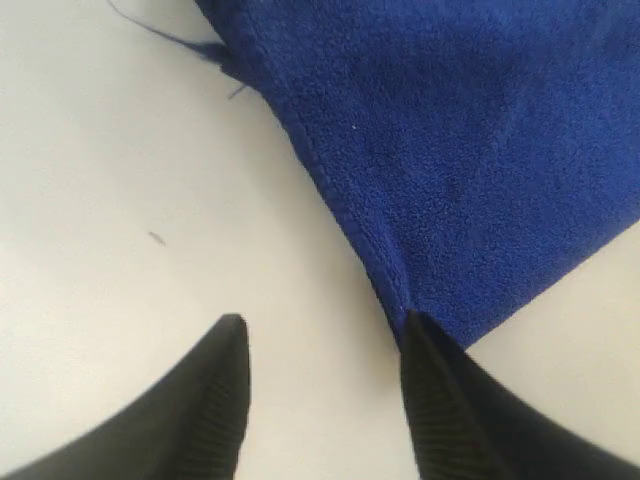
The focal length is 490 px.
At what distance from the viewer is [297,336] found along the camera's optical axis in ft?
0.663

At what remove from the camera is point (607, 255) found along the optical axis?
0.837ft

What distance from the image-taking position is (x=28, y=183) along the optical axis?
0.154 m

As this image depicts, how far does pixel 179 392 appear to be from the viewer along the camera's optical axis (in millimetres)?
81

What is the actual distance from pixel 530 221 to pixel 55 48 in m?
0.189

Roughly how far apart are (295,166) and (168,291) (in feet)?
0.213

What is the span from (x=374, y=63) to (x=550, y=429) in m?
0.130

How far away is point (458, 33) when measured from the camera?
17.7 cm

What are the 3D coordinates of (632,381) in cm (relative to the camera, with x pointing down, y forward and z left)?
(9.4, 28.5, -18.0)

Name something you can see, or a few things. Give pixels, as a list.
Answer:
- loose blue thread (181, 42)

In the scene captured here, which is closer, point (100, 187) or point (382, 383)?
point (100, 187)

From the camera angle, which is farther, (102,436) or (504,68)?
(504,68)

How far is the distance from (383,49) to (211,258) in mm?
96

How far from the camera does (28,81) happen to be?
147mm

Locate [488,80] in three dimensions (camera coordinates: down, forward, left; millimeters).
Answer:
(-52, 188, -65)

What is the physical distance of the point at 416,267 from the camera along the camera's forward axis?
0.655 ft

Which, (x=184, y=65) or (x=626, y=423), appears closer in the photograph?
(x=184, y=65)

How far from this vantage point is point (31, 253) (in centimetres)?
16.0
